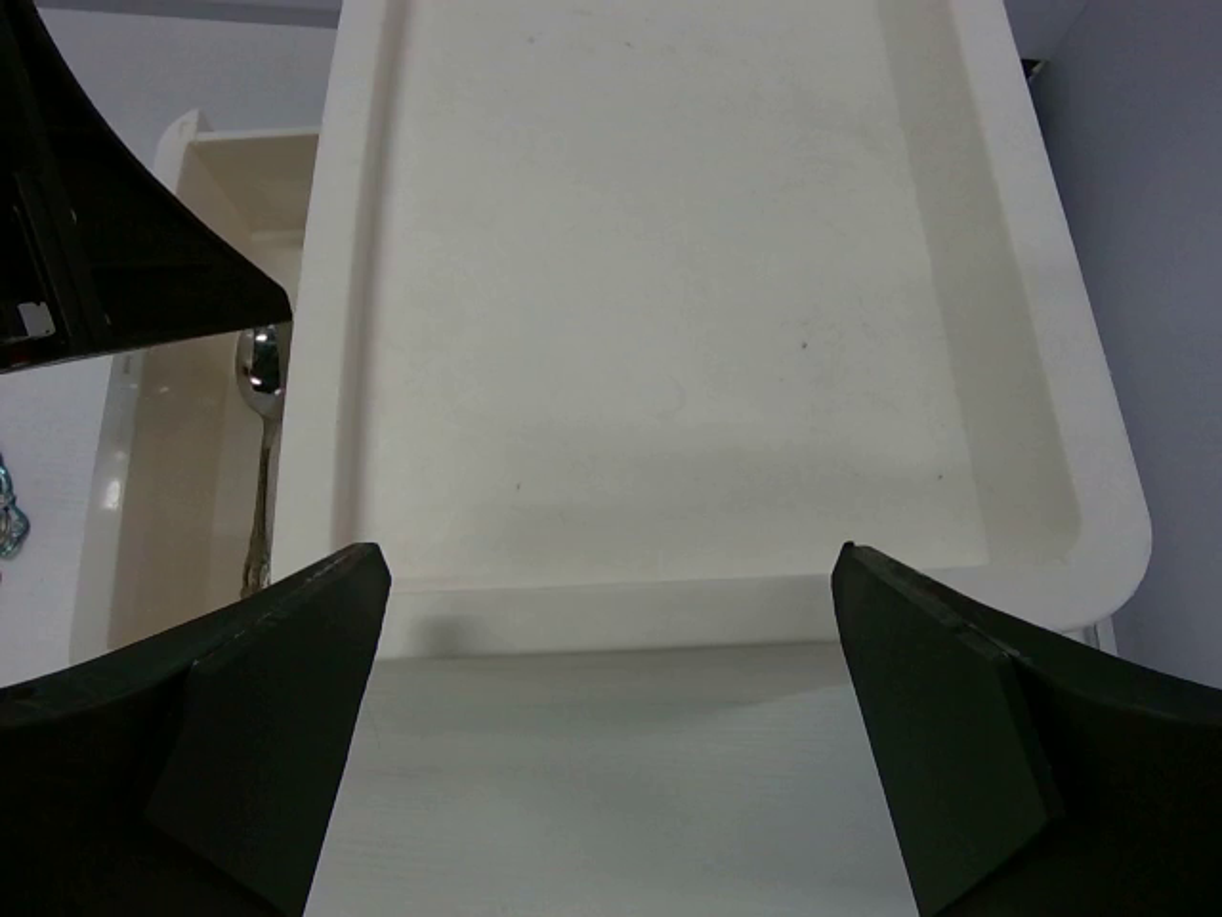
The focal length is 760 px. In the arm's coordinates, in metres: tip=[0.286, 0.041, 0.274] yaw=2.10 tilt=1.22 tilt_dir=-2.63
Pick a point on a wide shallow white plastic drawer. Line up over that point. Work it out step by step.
Wide shallow white plastic drawer: pixel (669, 287)
Where the gripper would land: (602, 579)
Gap right in the picture ≈ 0.020 m
Gap up in the picture ≈ 0.087 m
Picture right, in the arm's axes = (cos(yaw), sin(yaw)) = (cos(2.10), sin(2.10)) = (-0.505, 0.863)
Picture up, in the arm's axes = (-sin(yaw), cos(yaw)) = (-0.863, -0.505)
Move = gap right × picture right + gap up × picture up = 0.020 × (-0.505, 0.863) + 0.087 × (-0.863, -0.505) = (-0.085, -0.027) m
New position = tip + move = (0.286, 0.041) + (-0.085, -0.027) = (0.201, 0.014) m
Length of the move = √((-0.085)² + (-0.027)²) = 0.089 m
Lined up already (within 0.02 m)? 0.089 ≥ 0.02, so no
